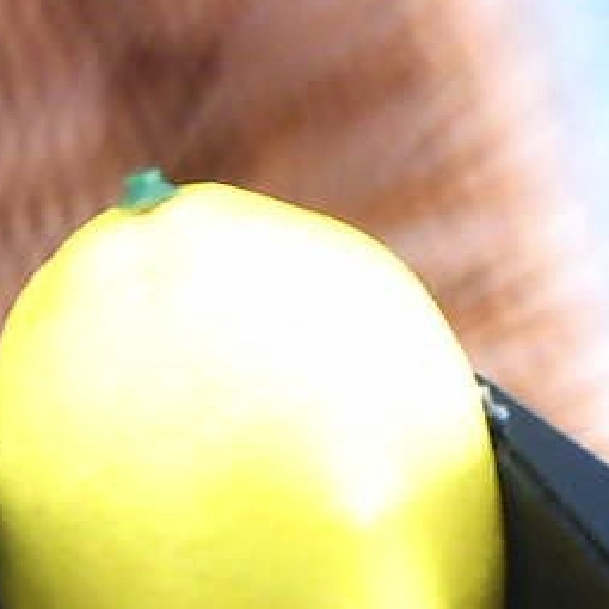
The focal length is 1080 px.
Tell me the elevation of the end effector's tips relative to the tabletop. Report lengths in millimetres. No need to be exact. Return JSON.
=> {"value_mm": 82}
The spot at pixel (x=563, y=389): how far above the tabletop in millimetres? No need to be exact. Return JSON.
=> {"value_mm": 64}
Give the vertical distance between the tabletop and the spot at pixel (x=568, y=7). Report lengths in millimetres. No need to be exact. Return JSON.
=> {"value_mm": 0}
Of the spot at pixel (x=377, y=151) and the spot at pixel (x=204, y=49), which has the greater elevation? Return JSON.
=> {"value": "spot at pixel (x=377, y=151)"}
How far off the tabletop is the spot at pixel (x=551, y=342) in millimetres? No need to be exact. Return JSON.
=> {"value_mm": 63}
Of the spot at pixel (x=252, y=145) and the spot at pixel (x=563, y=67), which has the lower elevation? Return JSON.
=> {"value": "spot at pixel (x=563, y=67)"}
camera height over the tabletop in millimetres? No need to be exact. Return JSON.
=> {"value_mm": 208}
